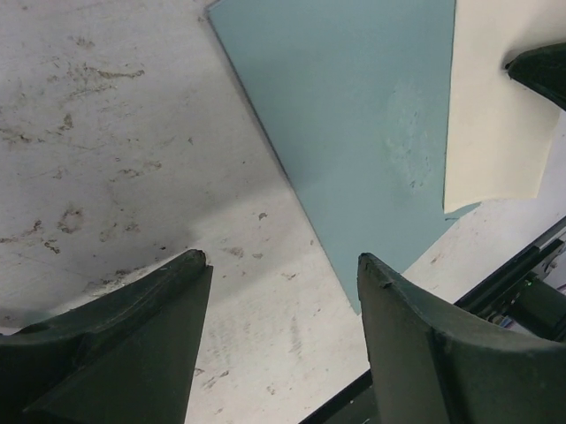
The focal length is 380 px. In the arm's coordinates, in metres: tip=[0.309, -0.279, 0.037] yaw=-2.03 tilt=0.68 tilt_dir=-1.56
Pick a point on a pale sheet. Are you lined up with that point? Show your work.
Pale sheet: pixel (503, 117)
Spot straight below the gripper: (244, 224)
Error right in the picture ≈ 0.165 m
Error up in the picture ≈ 0.020 m
Picture right, in the arm's axes = (cos(yaw), sin(yaw)) = (cos(-2.03), sin(-2.03)) = (-0.443, -0.896)
Picture up, in the arm's axes = (-sin(yaw), cos(yaw)) = (0.896, -0.443)
Move = error right · picture right + error up · picture up = 0.165 · (-0.443, -0.896) + 0.020 · (0.896, -0.443) = (-0.055, -0.157) m
Target = tip + move = (0.309, -0.279) + (-0.055, -0.157) = (0.254, -0.436) m
Length of the move = √((-0.055)² + (-0.157)²) = 0.166 m
Lined up (within 0.02 m)? 0.166 ≥ 0.02, so no
